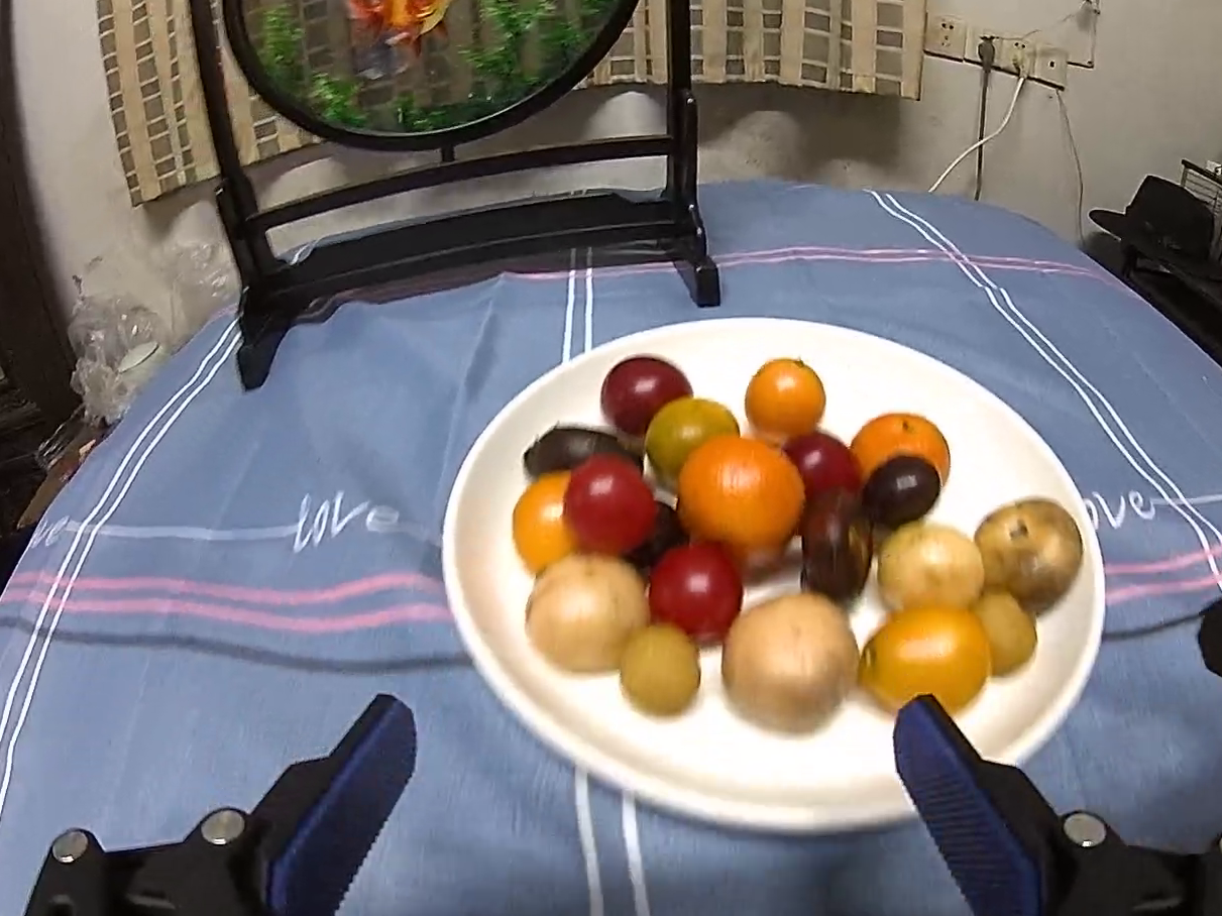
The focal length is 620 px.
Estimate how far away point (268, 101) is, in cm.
29.8
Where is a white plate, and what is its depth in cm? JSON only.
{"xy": [704, 761], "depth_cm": 17.9}
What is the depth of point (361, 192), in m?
0.369
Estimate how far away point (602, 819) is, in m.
0.169
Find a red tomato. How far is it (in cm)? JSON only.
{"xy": [609, 506], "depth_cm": 19.5}
